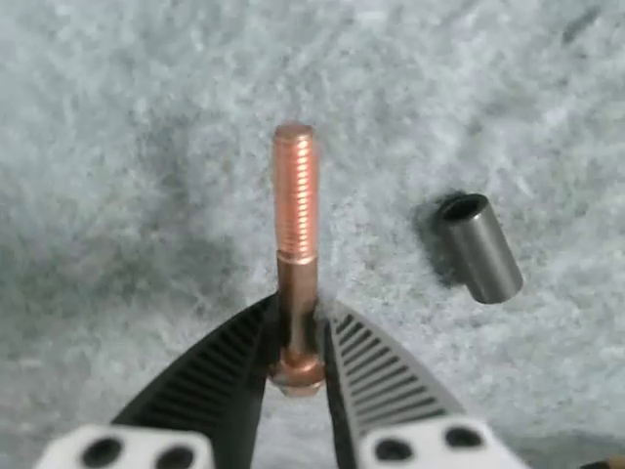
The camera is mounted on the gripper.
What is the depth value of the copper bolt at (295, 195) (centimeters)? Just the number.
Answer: 9.7
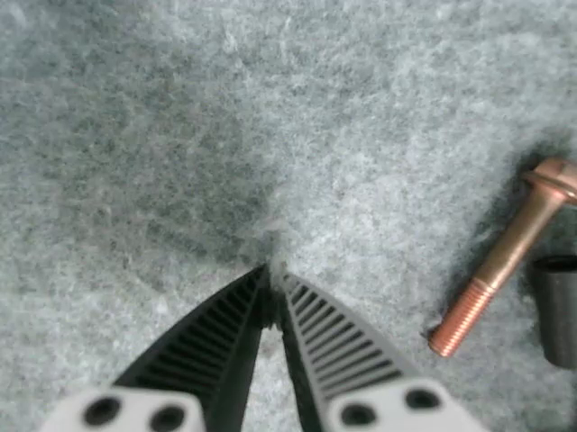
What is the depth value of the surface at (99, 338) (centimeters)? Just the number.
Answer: 14.3
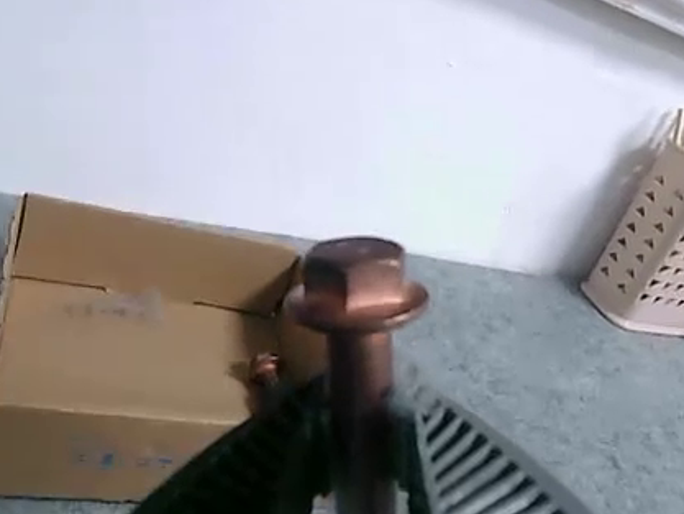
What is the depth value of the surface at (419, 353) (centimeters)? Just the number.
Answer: 48.3
